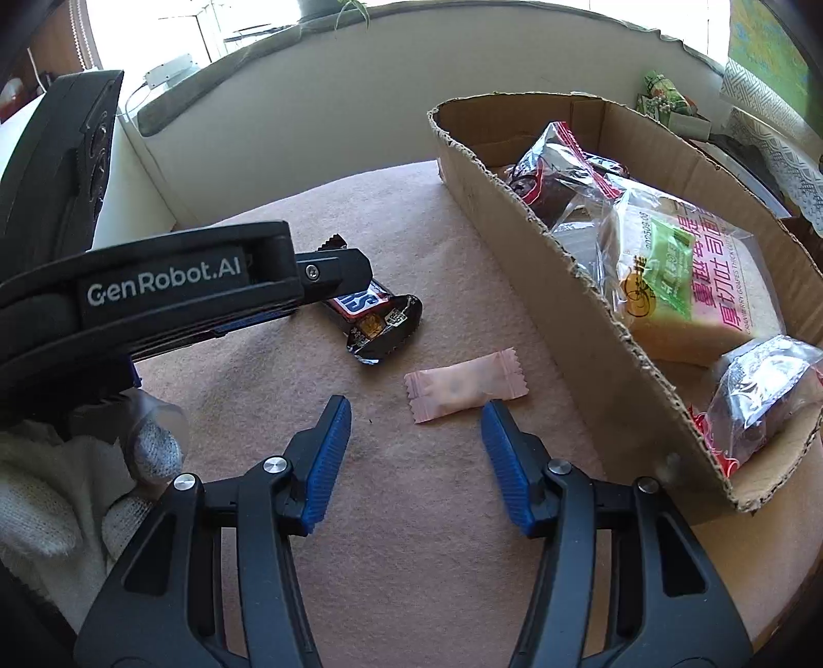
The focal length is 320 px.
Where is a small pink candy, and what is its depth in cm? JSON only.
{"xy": [466, 387], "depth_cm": 12.8}
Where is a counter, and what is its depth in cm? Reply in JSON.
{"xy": [401, 566], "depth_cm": 9.0}
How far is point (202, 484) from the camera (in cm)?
6.5
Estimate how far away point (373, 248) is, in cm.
19.3
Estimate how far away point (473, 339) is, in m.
0.144
